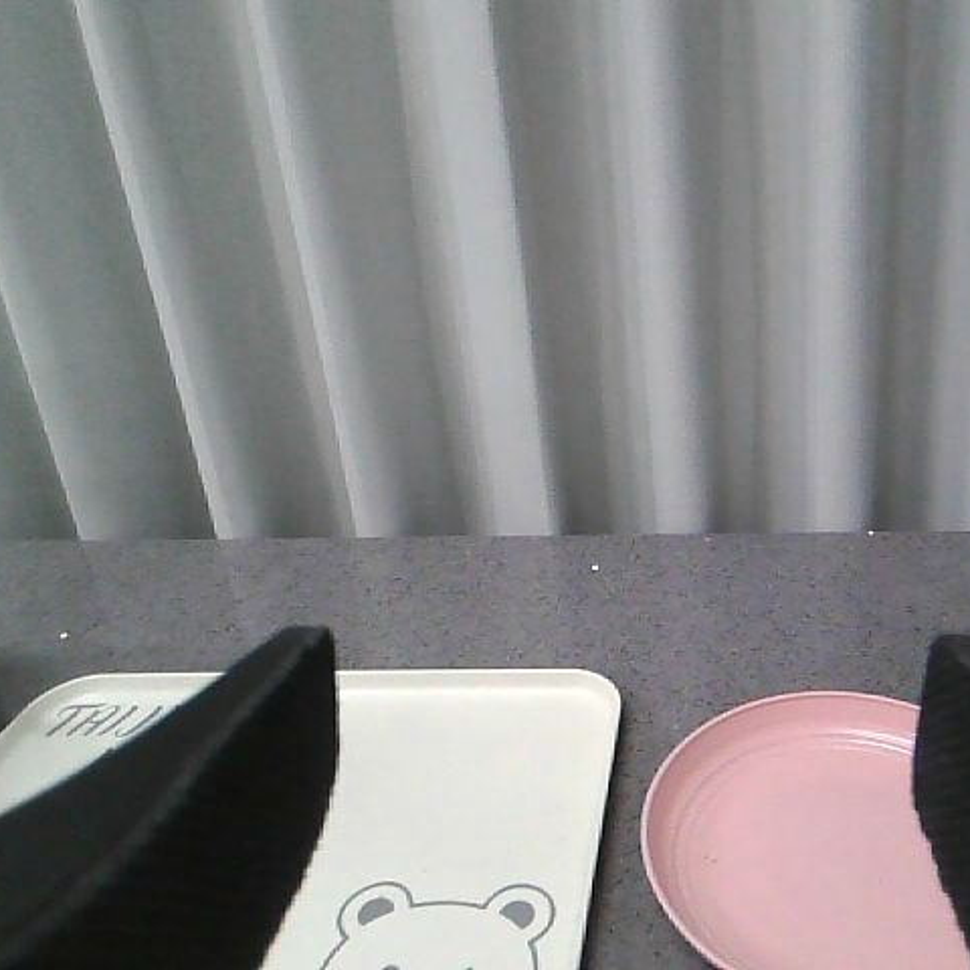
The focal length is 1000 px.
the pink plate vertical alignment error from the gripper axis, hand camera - down 28.8 cm
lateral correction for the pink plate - right 7.6 cm
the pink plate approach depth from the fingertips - 29.7 cm
